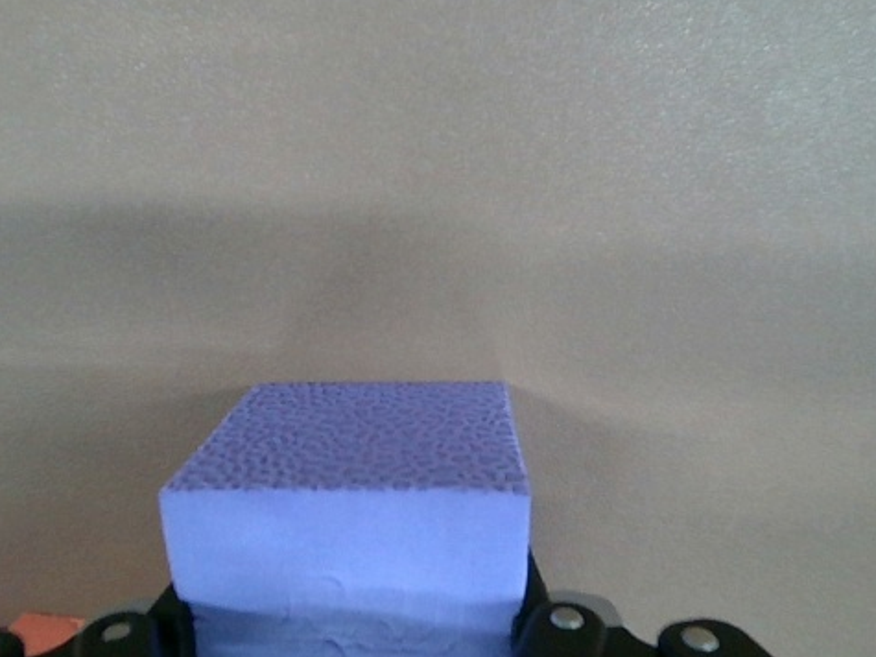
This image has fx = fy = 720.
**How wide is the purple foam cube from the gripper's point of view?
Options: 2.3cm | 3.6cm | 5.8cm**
5.8cm

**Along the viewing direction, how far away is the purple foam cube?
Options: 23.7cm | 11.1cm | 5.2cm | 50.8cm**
11.1cm

